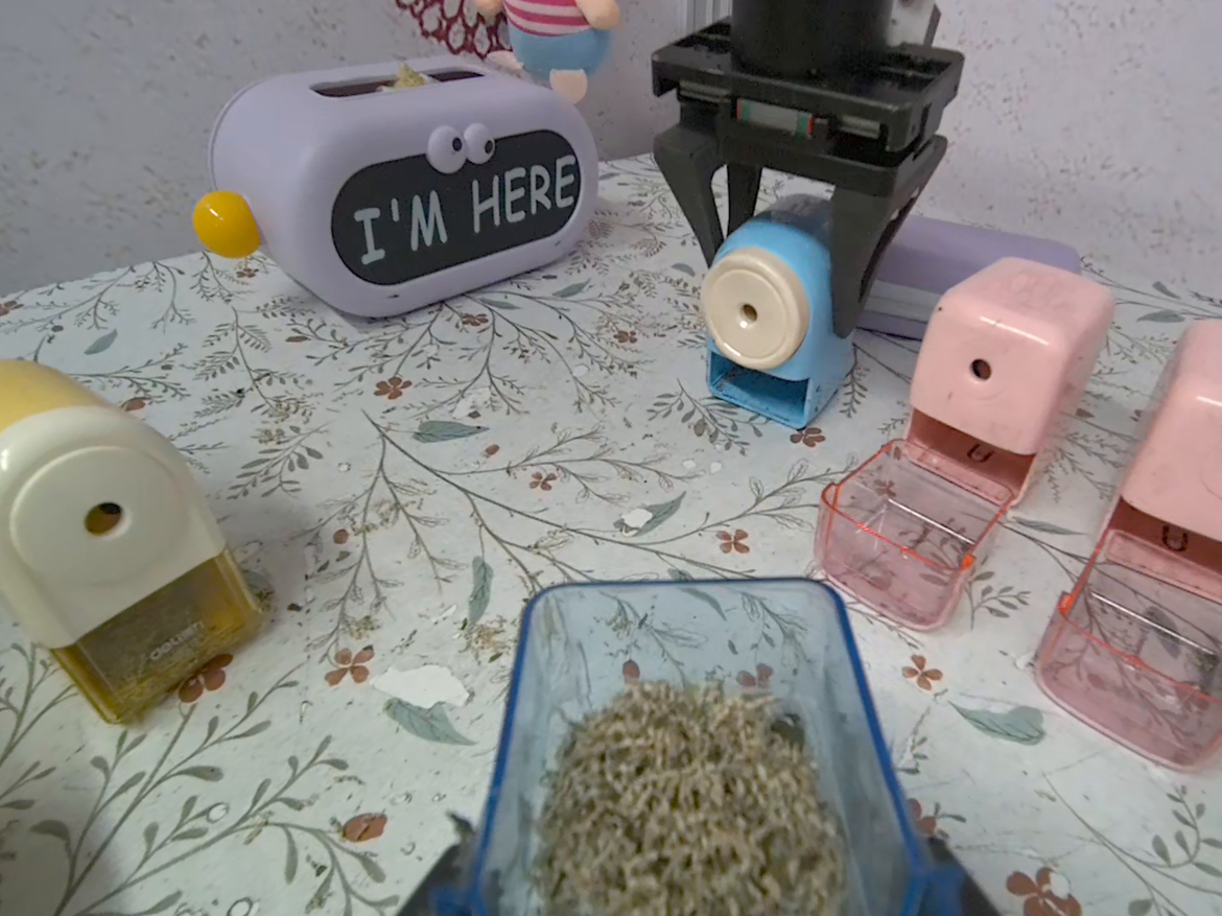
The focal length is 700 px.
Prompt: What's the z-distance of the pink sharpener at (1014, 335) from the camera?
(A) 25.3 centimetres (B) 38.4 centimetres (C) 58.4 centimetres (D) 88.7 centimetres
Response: (A) 25.3 centimetres

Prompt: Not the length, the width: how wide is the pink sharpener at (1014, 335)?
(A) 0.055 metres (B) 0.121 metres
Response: (A) 0.055 metres

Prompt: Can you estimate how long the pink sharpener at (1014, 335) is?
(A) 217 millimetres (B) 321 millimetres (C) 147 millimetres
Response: (C) 147 millimetres

